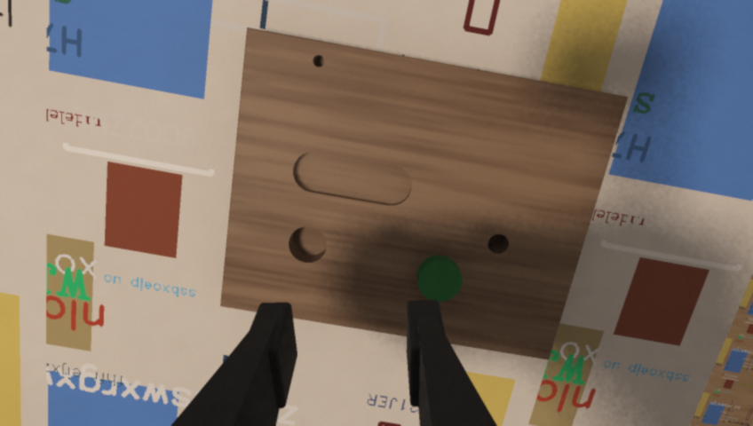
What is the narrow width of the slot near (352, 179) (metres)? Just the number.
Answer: 0.018
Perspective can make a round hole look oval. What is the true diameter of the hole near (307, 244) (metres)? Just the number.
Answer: 0.017
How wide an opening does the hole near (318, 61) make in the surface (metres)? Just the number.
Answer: 0.005
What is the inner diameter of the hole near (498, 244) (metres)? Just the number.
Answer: 0.009
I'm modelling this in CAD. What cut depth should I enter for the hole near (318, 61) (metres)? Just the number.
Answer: 0.007
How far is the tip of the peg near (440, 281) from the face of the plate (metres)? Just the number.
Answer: 0.007
